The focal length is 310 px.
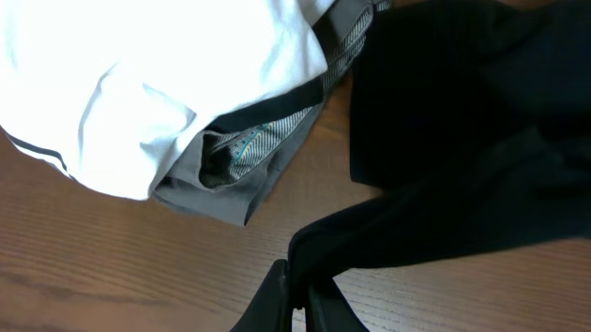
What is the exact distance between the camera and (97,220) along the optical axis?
13.05 inches

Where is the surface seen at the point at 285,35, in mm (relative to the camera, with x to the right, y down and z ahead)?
(-6, -72, 168)

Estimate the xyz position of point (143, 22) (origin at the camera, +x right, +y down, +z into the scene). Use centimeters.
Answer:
(-8.3, -7.7, 16.5)

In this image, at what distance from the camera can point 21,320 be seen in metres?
0.340

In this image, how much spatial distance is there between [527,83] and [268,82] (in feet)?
0.693

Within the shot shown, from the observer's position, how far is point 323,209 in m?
0.282

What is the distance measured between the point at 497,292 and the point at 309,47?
246mm

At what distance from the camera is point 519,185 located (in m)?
0.245

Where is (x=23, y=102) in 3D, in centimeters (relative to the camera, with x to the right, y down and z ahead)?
(-15.6, -3.6, 17.5)

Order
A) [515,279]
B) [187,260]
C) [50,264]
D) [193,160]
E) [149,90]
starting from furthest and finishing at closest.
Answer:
[50,264]
[187,260]
[515,279]
[193,160]
[149,90]

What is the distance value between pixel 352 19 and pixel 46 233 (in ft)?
1.286

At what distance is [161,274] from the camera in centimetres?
31.0

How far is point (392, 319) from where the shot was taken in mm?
262

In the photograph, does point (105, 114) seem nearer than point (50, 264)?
Yes

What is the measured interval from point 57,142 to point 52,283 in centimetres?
24.6

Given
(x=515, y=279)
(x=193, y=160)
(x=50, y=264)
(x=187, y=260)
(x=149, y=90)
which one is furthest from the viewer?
(x=50, y=264)

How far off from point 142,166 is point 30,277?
28.7 cm

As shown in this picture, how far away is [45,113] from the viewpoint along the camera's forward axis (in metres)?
0.176

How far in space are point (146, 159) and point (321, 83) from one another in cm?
12.1

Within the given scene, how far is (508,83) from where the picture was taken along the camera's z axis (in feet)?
0.798

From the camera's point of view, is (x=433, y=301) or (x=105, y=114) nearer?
(x=105, y=114)

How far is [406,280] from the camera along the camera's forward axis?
262 millimetres

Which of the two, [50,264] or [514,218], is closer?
[514,218]
